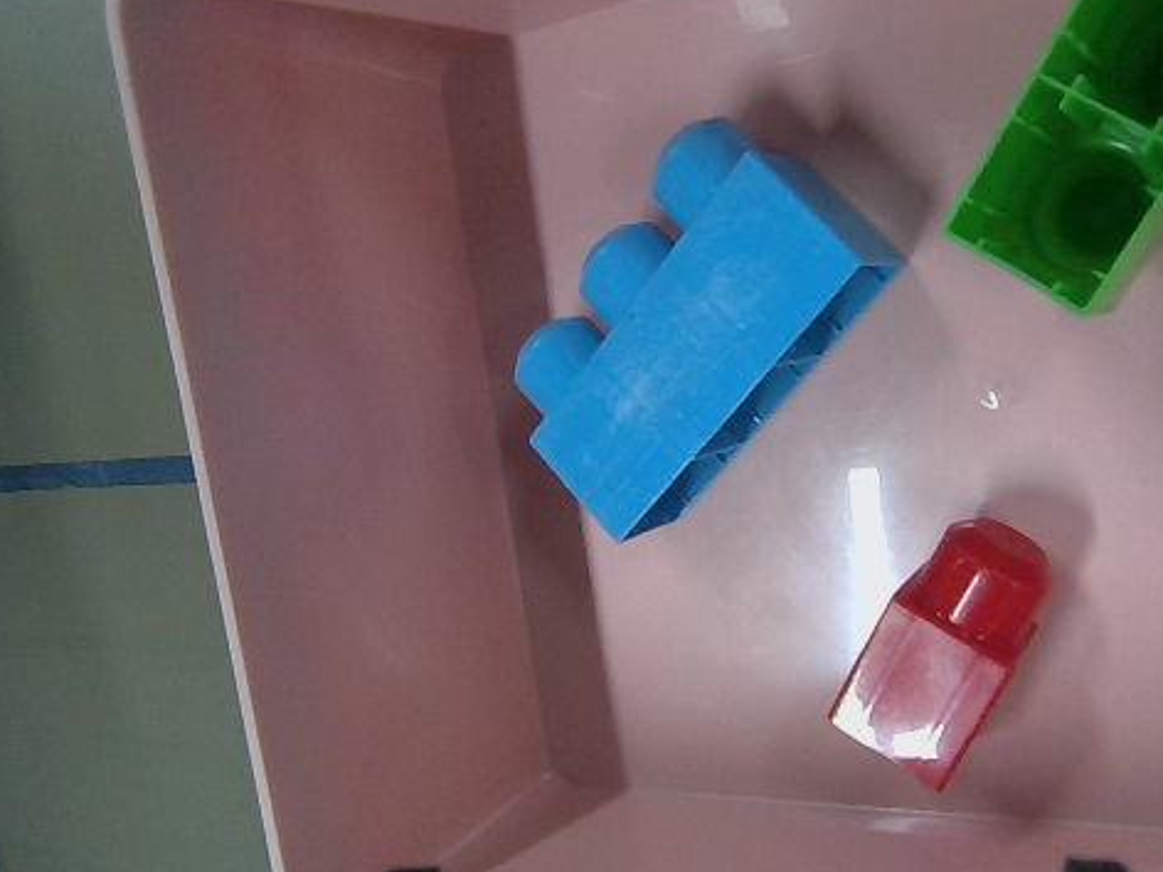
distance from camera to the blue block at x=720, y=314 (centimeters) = 26.6
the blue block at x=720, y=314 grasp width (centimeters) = 6.1
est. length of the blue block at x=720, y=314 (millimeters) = 97
